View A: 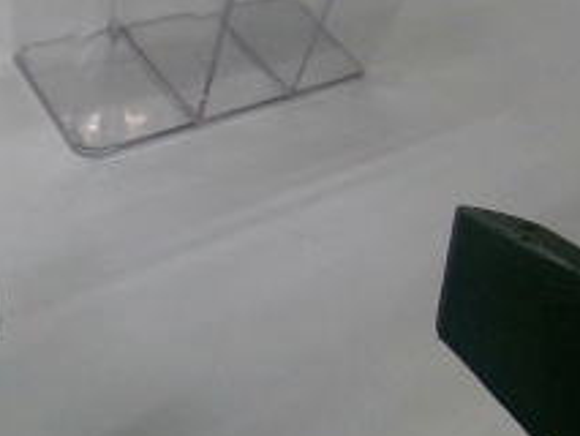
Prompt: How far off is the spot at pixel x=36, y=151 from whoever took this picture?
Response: about 6.7 in

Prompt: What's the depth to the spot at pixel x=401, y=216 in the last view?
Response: about 7.9 in

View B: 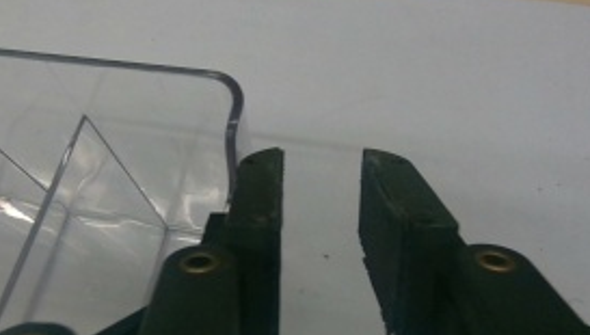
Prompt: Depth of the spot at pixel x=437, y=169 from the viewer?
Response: about 7.9 in

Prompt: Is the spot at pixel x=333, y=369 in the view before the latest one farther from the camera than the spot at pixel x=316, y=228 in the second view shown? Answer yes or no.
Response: no

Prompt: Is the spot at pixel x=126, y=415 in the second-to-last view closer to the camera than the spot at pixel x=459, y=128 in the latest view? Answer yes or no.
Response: yes

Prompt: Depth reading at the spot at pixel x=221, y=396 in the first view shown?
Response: about 5.6 in

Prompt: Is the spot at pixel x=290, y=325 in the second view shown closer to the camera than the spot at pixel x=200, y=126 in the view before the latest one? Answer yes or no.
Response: yes

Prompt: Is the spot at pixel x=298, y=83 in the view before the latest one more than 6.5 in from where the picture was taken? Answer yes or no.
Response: yes

